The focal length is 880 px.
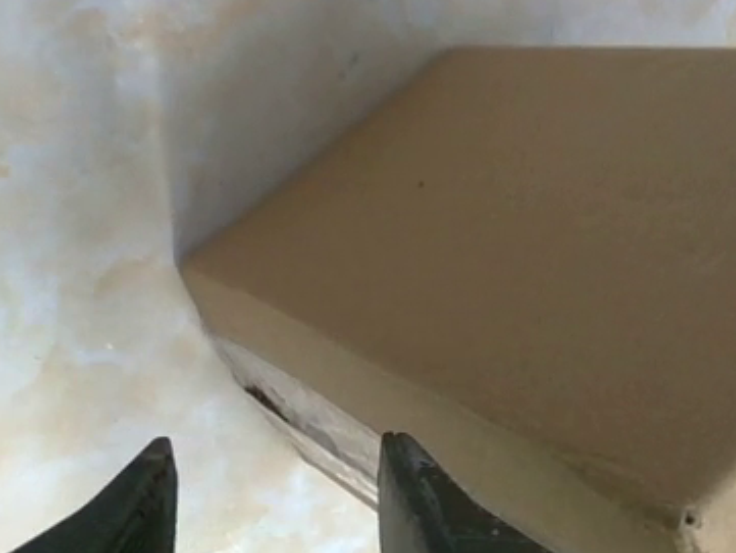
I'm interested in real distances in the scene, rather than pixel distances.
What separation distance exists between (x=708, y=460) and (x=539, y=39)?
0.724ft

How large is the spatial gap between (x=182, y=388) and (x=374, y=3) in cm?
13.5

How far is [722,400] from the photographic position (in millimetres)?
143

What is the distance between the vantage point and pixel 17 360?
24.3 centimetres

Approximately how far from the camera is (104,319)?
25.5cm

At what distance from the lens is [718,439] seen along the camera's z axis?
137mm

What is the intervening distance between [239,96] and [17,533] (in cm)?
14.8

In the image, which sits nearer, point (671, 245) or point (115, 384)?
point (671, 245)

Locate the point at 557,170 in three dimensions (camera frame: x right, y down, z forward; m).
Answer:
(0.043, -0.024, 0.213)

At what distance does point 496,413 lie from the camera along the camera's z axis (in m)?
0.160

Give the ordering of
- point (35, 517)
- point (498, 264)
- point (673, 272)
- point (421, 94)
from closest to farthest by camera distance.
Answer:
point (673, 272)
point (498, 264)
point (35, 517)
point (421, 94)

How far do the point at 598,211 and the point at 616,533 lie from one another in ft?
0.248

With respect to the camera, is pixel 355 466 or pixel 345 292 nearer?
pixel 345 292

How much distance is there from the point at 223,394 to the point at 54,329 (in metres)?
0.062

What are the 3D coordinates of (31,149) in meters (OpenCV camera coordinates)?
(-0.091, -0.034, 0.232)

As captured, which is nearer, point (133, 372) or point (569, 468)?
point (569, 468)

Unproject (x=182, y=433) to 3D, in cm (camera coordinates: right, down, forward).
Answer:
(-6.1, 5.1, 28.1)

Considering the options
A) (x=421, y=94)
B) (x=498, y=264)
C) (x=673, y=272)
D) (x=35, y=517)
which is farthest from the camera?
(x=421, y=94)

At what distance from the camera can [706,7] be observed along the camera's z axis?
0.373 metres

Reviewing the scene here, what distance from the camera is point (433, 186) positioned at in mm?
233

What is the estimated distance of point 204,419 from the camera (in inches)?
11.19

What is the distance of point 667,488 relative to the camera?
5.26 inches

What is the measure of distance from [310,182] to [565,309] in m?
0.115
